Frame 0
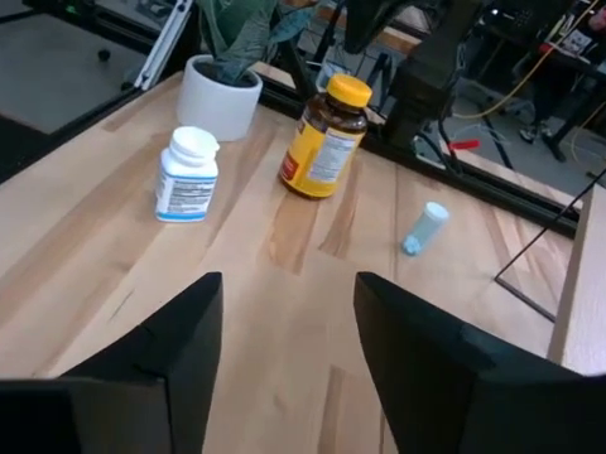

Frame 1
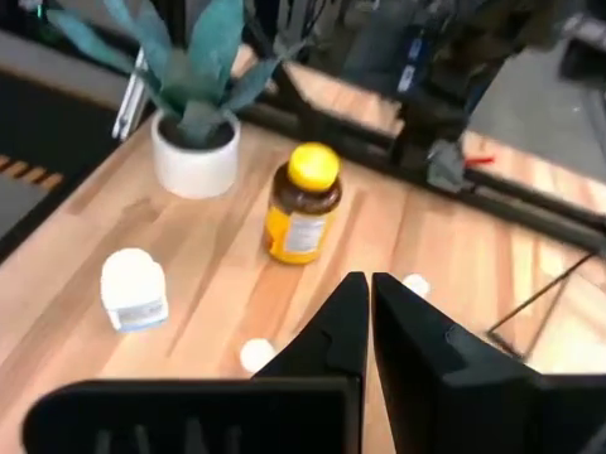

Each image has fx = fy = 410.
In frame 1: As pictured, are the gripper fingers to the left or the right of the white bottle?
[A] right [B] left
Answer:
[A]
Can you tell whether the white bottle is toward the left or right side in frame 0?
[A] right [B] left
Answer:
[B]
